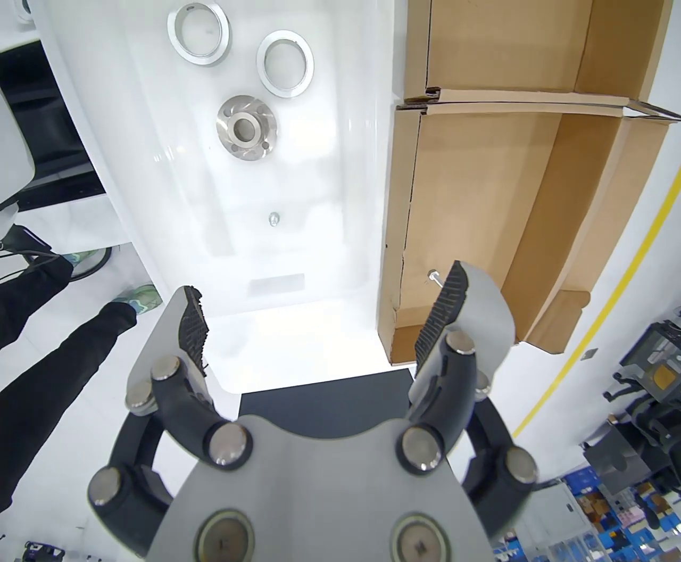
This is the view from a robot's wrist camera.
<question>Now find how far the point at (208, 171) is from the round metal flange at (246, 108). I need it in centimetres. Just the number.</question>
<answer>7.5</answer>
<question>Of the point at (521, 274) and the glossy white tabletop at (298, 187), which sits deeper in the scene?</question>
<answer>point at (521, 274)</answer>
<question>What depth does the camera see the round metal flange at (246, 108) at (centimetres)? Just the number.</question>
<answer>22.7</answer>
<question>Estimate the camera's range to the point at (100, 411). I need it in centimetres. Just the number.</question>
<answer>156.8</answer>
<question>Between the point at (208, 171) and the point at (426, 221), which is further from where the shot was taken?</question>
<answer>point at (426, 221)</answer>
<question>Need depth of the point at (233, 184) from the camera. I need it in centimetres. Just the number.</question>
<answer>27.4</answer>
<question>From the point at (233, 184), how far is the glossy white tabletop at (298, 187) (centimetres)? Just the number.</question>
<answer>6.8</answer>
